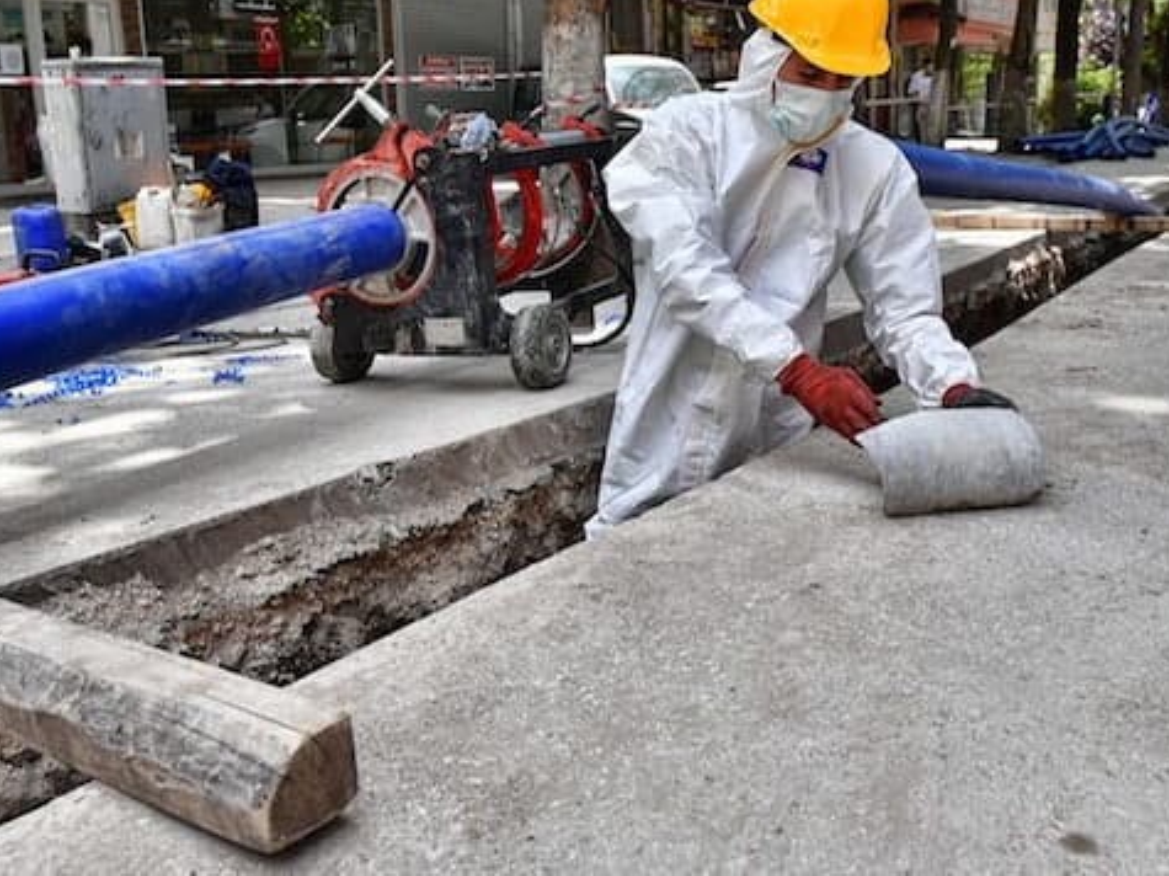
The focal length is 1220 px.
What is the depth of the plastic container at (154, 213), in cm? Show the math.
Endpoints: (154, 185), (154, 249)
Real size ≈ 36.3 cm
Size in pixels = 249 − 185 = 64 px
Depth = focal length × real size ÷ size in pixels = 1220 × 36.3 ÷ 64 = 692.0 cm
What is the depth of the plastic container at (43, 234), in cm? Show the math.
Endpoints: (40, 204), (40, 273)
Real size ≈ 32.2 cm
Size in pixels = 273 − 204 = 69 px
Depth = focal length × real size ÷ size in pixels = 1220 × 32.2 ÷ 69 = 569.3 cm
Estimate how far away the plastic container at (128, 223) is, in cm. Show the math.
Endpoints: (130, 199), (134, 248)
Real size ≈ 29.8 cm
Size in pixels = √((134 − 130)² + (248 − 199)²) = 49 px
Depth = focal length × real size ÷ size in pixels = 1220 × 29.8 ÷ 49 = 742.0 cm
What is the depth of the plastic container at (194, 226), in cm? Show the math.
Endpoints: (172, 224), (223, 224)
Real size ≈ 28.8 cm
Size in pixels = 223 − 172 = 51 px
Depth = focal length × real size ÷ size in pixels = 1220 × 28.8 ÷ 51 = 688.9 cm
